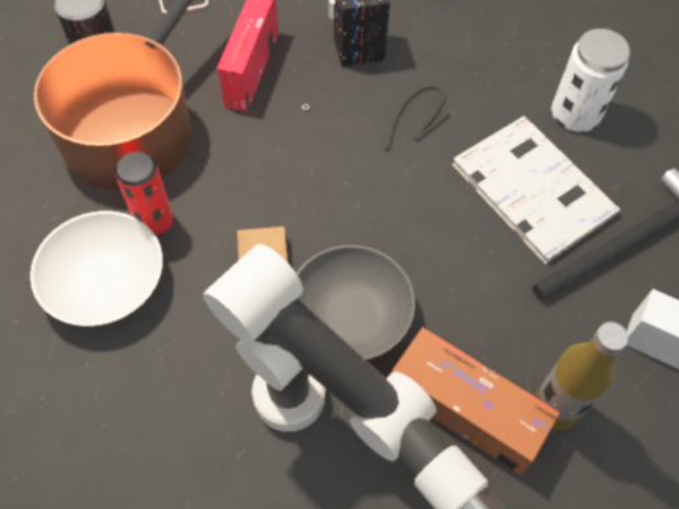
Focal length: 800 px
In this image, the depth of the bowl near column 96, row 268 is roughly 42.9 inches.
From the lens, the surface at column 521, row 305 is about 42.4 inches away.
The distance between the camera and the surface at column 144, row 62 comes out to 46.9 inches.
